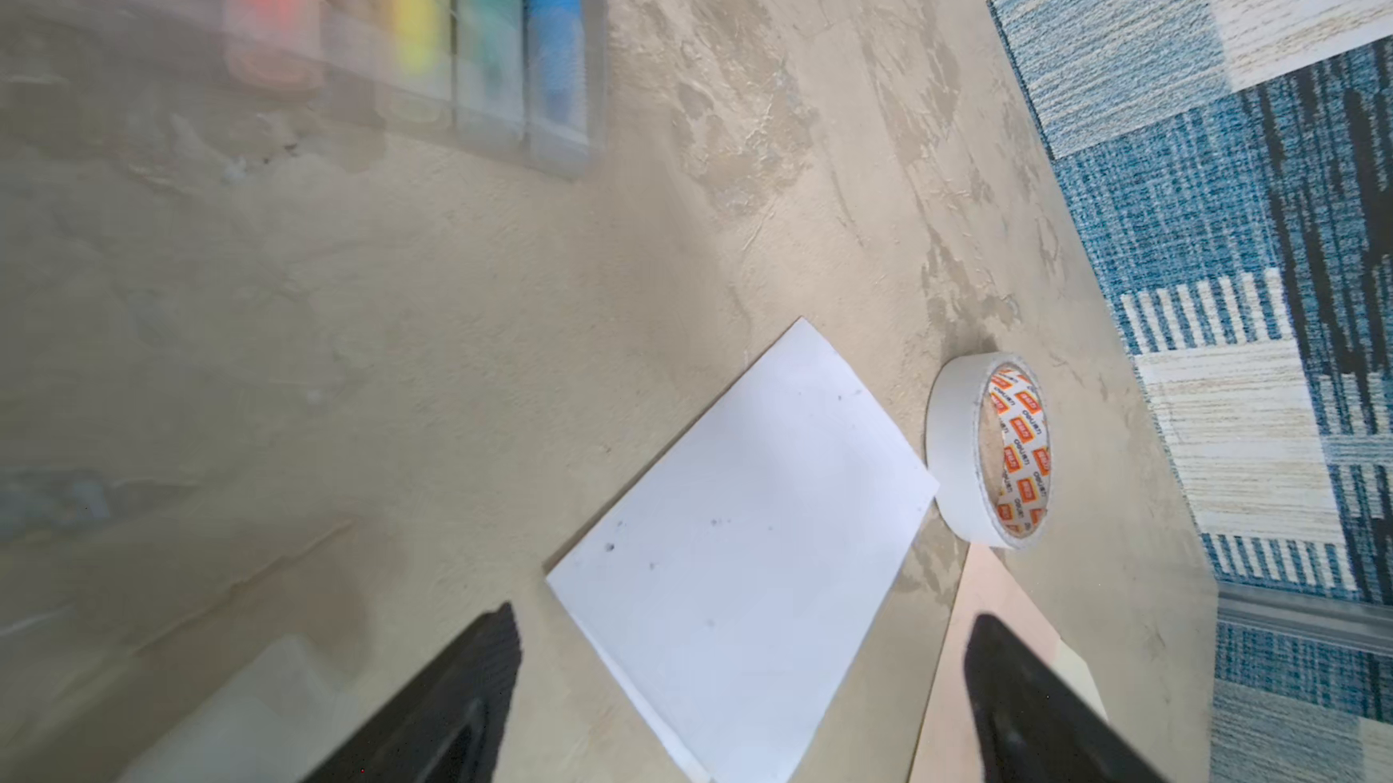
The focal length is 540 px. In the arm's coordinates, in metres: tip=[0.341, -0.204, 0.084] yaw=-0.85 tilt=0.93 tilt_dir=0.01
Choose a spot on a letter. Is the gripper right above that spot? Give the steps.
Letter: pixel (746, 540)
Where the gripper would land: (567, 584)
Gap right in the image ≈ 0.052 m
Gap up in the image ≈ 0.006 m
Image right, in the arm's axes = (cos(yaw), sin(yaw)) = (cos(-0.85), sin(-0.85)) = (0.660, -0.751)
Image up, in the arm's axes = (-sin(yaw), cos(yaw)) = (0.751, 0.660)
Move = gap right × image right + gap up × image up = 0.052 × (0.660, -0.751) + 0.006 × (0.751, 0.660) = (0.039, -0.035) m
Goal = tip + move = (0.341, -0.204) + (0.039, -0.035) = (0.380, -0.239) m
Distance to move = √(0.039² + (-0.035)²) = 0.052 m
Lined up (within 0.02 m)? 0.052 ≥ 0.02, so no
